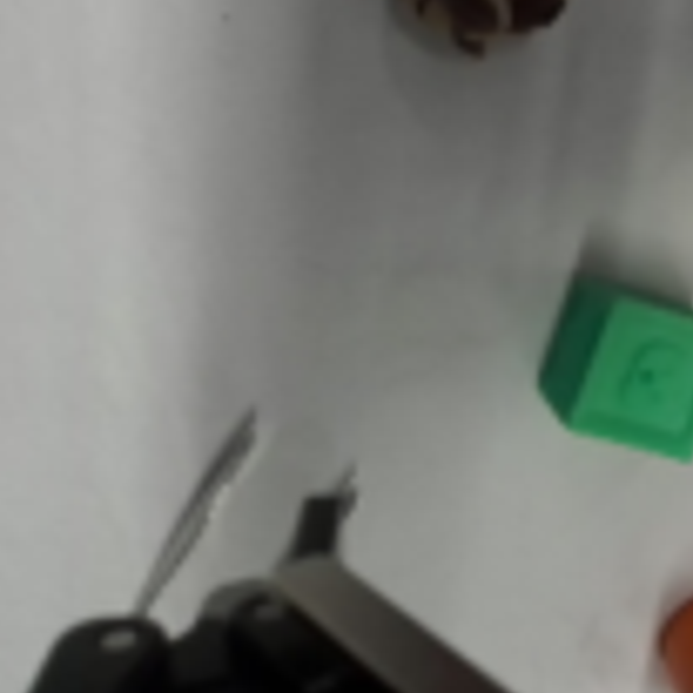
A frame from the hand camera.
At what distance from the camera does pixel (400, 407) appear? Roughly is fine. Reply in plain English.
Pixel (400, 407) sits 362 mm from the camera.

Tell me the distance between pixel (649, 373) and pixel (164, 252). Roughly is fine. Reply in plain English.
The segment joining pixel (649, 373) and pixel (164, 252) has a length of 203 mm.

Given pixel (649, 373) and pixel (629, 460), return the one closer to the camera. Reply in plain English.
Between pixel (649, 373) and pixel (629, 460), the one closer to the camera is pixel (649, 373).

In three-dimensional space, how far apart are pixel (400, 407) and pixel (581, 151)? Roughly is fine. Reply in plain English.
The estimated distance from pixel (581, 151) to pixel (400, 407) is 133 mm.

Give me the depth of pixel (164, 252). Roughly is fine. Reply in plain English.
Pixel (164, 252) is at a depth of 345 mm.

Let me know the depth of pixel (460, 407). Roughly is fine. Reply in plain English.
In this image, the depth of pixel (460, 407) is roughly 362 mm.

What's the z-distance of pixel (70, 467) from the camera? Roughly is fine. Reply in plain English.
The distance between the lens and pixel (70, 467) is 366 mm.

